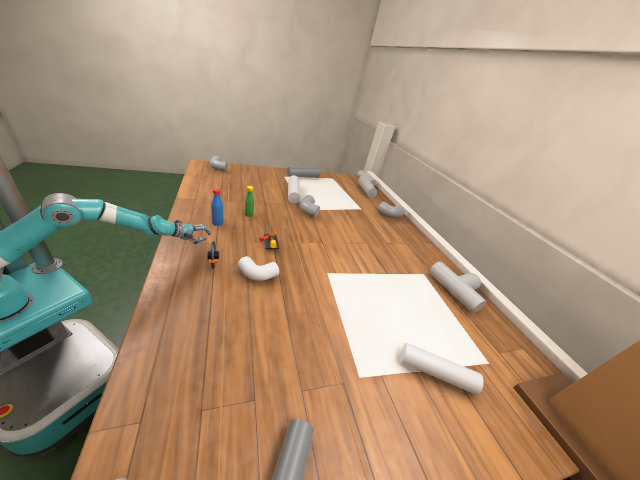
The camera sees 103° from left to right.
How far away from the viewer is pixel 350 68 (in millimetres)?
3218

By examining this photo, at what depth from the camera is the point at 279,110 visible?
329.3 centimetres

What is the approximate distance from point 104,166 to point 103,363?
2.976 metres

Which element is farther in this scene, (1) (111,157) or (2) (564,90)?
(1) (111,157)

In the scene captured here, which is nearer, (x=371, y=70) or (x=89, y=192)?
(x=89, y=192)

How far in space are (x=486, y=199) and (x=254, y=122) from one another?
9.271 feet

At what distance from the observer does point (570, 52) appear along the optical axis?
1.259 meters

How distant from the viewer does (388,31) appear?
269.4 cm

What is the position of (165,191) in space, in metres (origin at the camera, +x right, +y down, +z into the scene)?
(-1.819, -0.571, 2.999)

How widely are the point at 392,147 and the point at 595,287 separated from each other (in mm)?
1938

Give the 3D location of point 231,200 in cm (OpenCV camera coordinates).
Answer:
(-56.8, -25.3, 163.4)

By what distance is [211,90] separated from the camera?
9.783ft

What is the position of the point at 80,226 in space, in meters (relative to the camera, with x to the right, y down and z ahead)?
(-2.114, -0.119, 2.248)

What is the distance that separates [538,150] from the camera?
4.600 feet

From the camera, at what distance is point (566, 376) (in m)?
1.008

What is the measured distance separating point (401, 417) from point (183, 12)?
3.694 meters

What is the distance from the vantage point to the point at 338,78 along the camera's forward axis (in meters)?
3.250

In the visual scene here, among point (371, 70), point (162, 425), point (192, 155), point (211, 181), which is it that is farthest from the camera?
point (192, 155)

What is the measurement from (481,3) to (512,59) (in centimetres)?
50.5

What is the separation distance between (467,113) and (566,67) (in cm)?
57.5

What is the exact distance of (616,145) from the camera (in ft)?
3.663

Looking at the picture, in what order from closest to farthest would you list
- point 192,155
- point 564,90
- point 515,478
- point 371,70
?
point 515,478, point 564,90, point 371,70, point 192,155
